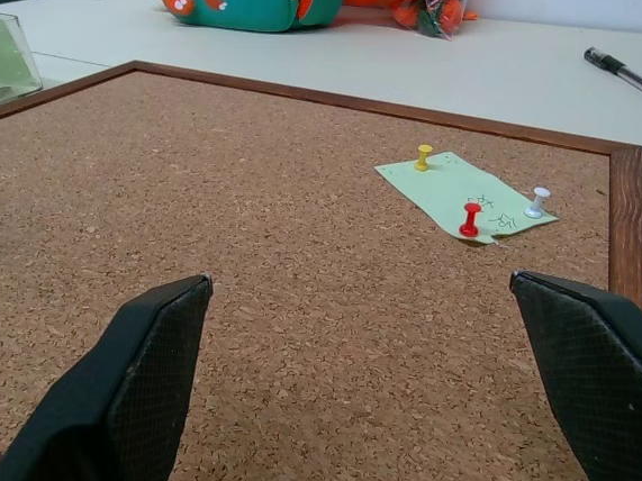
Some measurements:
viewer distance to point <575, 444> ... 7.8 cm
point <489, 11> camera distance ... 58.2 cm
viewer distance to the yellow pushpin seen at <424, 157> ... 22.7 cm
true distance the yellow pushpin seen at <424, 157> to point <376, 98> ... 13.4 cm
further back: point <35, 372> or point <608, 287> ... Point <608, 287>
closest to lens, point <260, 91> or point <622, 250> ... Point <622, 250>
